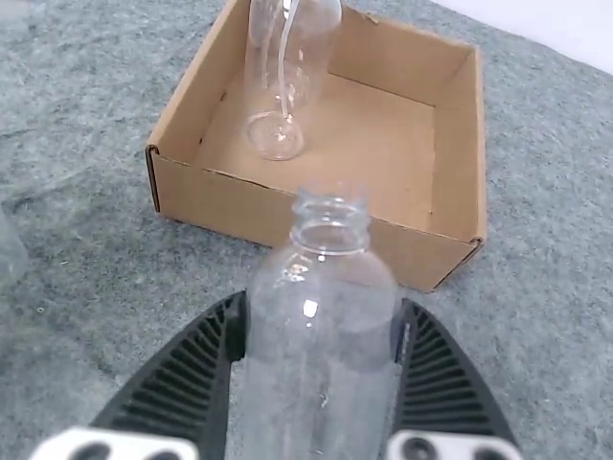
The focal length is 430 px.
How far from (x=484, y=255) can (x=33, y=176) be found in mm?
255

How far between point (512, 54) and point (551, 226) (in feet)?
0.616

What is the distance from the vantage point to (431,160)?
292 mm

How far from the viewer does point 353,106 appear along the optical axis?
0.304 m

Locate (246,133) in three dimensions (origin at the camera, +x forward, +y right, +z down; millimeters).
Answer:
(271, -43, -61)

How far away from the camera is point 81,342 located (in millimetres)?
189

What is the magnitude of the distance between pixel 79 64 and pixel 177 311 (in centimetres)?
18.0

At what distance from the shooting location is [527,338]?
0.236 metres

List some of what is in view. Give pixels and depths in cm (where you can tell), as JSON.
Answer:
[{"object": "cardboard box", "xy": [181, 187], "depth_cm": 19.8}, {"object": "clear uncapped bottle", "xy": [326, 288]}]

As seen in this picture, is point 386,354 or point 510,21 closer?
point 386,354

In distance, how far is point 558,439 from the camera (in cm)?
21.0

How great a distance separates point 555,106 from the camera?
0.358 meters

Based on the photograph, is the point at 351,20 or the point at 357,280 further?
the point at 351,20

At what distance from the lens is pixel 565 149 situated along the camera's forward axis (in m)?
0.330

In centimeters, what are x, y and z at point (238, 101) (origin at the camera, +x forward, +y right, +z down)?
(28.3, -5.1, -8.5)

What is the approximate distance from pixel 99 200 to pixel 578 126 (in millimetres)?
354

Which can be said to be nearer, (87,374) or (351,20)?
(87,374)

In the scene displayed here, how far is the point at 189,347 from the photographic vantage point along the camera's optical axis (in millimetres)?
103
